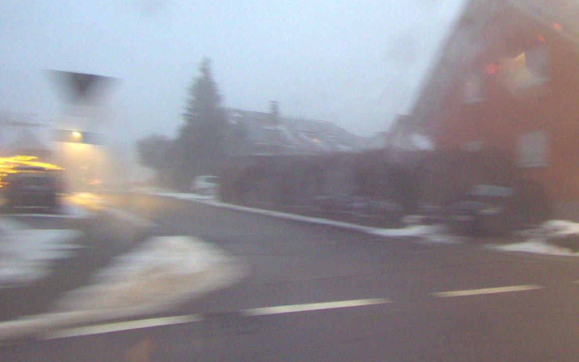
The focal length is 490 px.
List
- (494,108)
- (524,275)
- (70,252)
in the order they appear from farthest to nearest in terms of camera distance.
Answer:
(494,108), (70,252), (524,275)

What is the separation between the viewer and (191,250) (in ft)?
26.3

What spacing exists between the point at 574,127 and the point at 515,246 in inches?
258

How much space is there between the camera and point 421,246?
10.2 m

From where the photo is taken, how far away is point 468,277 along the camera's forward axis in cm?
719

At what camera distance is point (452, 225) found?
12.2 metres

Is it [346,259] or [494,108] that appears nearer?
[346,259]

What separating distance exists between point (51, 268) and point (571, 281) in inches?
293

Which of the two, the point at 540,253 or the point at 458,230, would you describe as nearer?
the point at 540,253

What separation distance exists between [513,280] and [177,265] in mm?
4824

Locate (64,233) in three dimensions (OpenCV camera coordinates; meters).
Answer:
(-4.40, 1.00, 10.32)

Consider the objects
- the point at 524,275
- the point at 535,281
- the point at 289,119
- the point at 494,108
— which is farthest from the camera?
the point at 289,119

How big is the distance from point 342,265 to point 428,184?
6.85m

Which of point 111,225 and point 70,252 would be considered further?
point 111,225

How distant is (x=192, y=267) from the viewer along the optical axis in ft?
23.6

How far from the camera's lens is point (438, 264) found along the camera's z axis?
8.12 meters

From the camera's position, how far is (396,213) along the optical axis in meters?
13.6

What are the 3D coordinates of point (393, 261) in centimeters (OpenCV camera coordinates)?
(180, 134, 823)

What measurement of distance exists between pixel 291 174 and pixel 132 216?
706cm

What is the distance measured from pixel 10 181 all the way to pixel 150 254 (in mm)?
10141

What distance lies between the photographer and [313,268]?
7609 millimetres

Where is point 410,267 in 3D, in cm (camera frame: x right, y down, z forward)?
(198, 136, 782)

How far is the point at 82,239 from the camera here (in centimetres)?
951
